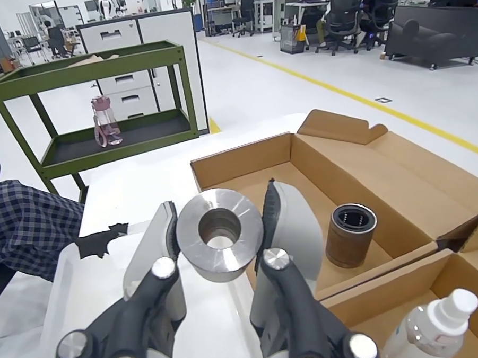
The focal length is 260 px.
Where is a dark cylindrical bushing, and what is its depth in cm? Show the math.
Location: (352, 218)
Endpoints: (339, 266), (358, 204)
Apparent span = sqrt((358 - 339)**2 + (266 - 204)**2) = 65 px
True span ~ 8.5 cm
Depth = focal length * true span / apparent span = 260 * 8.5 / 65 = 34.0 cm
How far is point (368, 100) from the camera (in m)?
2.277
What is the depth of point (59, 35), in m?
4.231
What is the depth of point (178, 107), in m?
1.300
